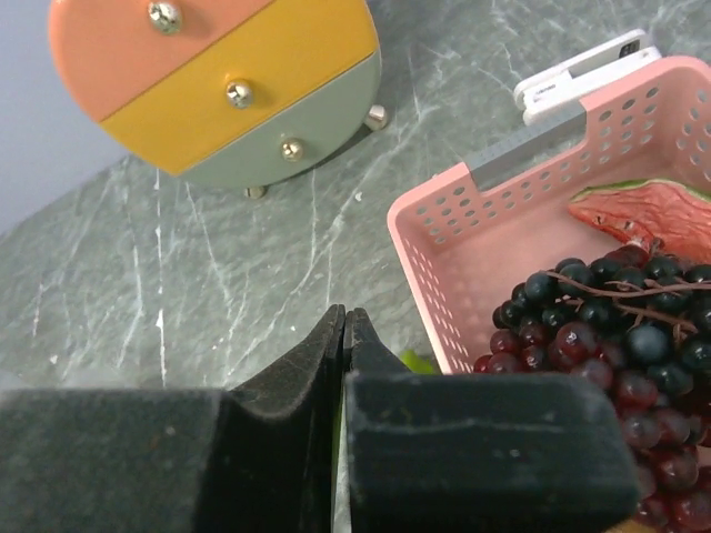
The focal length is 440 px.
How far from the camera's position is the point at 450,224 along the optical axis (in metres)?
0.33

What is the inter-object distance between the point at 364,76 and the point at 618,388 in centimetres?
29.4

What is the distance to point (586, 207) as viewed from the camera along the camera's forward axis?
31.5cm

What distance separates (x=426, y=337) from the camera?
1.151 feet

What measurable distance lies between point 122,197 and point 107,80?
322mm

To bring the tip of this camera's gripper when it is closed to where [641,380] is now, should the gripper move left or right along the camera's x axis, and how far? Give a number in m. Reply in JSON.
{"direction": "right", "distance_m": 0.134}

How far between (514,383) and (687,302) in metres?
0.23

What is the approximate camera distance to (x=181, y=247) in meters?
0.51

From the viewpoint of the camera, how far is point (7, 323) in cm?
60.9

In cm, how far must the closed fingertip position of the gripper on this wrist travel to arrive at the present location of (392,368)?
6.0

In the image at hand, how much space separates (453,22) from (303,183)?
0.23m

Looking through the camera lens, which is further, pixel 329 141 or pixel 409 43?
pixel 409 43

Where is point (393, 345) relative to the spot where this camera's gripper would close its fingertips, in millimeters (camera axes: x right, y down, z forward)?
(28, 51, 210)

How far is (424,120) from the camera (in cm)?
42.6

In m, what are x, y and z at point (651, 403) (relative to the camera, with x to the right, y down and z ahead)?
(0.135, 0.066, 0.202)

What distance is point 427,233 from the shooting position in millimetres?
335

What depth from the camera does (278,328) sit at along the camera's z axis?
414 mm

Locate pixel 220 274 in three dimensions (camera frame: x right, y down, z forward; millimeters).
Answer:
(-154, 12, 469)

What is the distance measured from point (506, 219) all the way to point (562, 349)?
5.99 inches

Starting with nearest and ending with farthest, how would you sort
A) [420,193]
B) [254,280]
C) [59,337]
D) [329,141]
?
[420,193] < [329,141] < [254,280] < [59,337]

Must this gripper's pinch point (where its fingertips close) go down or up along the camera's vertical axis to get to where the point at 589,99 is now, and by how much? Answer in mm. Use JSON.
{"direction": "up", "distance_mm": 120}

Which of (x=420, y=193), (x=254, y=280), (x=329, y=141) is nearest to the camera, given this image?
(x=420, y=193)

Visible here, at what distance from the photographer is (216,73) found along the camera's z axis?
32.8cm

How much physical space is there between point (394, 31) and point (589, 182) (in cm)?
28.7

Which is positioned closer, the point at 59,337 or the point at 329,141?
the point at 329,141

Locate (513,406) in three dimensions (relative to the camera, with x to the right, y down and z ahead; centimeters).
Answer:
(1.1, 1.1, 3.3)

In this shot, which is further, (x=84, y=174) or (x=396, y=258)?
(x=84, y=174)
